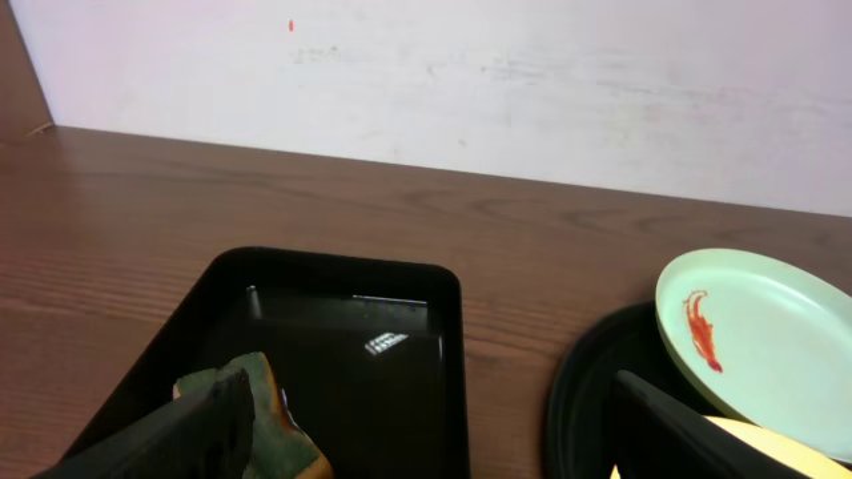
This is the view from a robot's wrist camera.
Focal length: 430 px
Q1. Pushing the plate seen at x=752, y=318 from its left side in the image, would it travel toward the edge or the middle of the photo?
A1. the edge

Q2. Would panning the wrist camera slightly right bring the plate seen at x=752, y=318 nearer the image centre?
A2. yes

